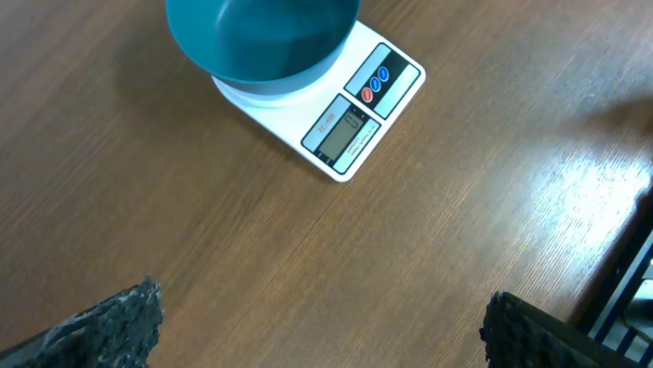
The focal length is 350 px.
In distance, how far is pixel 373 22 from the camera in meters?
0.40

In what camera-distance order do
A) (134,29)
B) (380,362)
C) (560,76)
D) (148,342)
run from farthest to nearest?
(134,29)
(560,76)
(380,362)
(148,342)

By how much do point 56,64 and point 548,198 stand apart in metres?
0.57

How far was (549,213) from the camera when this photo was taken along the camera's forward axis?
353 mm

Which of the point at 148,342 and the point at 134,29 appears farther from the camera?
the point at 134,29

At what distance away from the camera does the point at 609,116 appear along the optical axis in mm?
370

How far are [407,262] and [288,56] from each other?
239 mm

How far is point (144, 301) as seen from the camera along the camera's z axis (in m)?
0.09

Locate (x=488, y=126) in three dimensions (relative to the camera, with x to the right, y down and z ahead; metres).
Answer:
(0.173, -0.062, 0.373)

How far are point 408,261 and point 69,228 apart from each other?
1.170 ft

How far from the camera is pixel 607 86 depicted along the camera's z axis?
37.6cm

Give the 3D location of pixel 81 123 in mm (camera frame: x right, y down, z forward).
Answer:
(-276, -68, 393)

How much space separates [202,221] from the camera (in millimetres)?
366

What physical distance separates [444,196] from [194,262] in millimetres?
266

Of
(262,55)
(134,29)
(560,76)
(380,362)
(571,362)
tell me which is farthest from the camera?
(134,29)

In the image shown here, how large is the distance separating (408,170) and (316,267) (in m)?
0.14

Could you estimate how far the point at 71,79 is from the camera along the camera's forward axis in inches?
15.90

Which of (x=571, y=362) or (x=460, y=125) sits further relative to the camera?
(x=460, y=125)

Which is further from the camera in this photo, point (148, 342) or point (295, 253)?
point (295, 253)

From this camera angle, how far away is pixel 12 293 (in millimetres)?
361

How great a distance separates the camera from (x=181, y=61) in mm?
402

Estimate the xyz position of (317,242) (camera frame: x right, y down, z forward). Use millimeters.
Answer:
(-9, 60, 358)

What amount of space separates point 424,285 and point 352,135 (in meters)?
0.17
